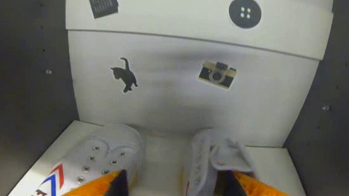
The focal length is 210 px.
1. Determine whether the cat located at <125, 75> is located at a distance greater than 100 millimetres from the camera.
yes
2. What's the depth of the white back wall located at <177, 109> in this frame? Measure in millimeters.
297 millimetres
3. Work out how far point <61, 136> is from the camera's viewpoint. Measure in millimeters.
278 millimetres
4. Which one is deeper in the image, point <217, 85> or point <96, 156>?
point <217, 85>
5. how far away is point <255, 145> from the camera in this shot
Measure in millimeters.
310 millimetres
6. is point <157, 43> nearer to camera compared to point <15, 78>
no
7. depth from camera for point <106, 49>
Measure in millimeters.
265 millimetres
